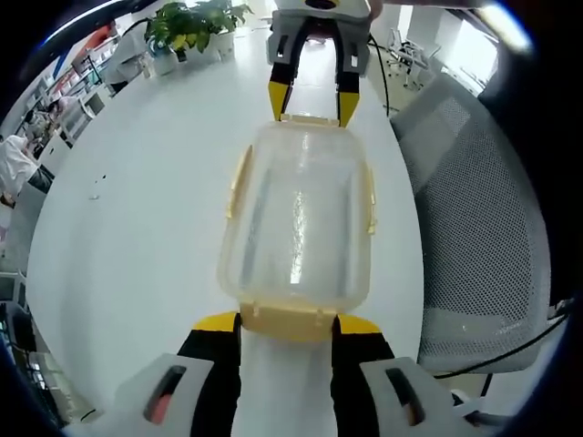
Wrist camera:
Is it the point at (x=140, y=133) or the point at (x=195, y=216) that's farther from the camera?
(1) the point at (x=195, y=216)
(2) the point at (x=140, y=133)
(2) the point at (x=140, y=133)
Which is further off, the point at (x=392, y=198) or the point at (x=279, y=186)?
(1) the point at (x=392, y=198)
(2) the point at (x=279, y=186)
(1) the point at (x=392, y=198)
Tell me how much more distant the point at (x=227, y=123) is than the point at (x=284, y=310).
(1) 20.0cm
(2) 79.2cm
(3) 39.8cm
(4) 10.0cm
(1) 20.0cm
So how far is the point at (x=284, y=310) from the point at (x=377, y=106)?
(1) 43.9cm
(2) 63.0cm
(3) 21.4cm
(4) 30.6cm
(1) 43.9cm
How far apart, point to point, are the point at (x=195, y=216) and the point at (x=279, y=186)?
(1) 3.4cm
(2) 1.8cm
(3) 6.5cm
(4) 12.1cm
(4) 12.1cm
Quick one: depth of the point at (x=377, y=106)?
(1) 33.8cm
(2) 15.6cm
(1) 33.8cm
